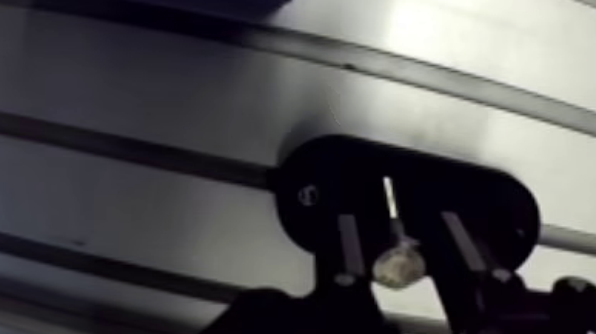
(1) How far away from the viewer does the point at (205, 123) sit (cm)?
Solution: Looks like 21.2 cm.
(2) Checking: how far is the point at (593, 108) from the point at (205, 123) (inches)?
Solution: My estimate is 6.0 in.
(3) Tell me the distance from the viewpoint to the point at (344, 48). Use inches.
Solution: Somewhere near 8.3 in.
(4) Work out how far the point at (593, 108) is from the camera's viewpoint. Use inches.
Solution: Estimated at 8.5 in.
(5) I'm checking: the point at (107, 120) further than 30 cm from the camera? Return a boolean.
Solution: False
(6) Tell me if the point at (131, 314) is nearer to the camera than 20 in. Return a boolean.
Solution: True
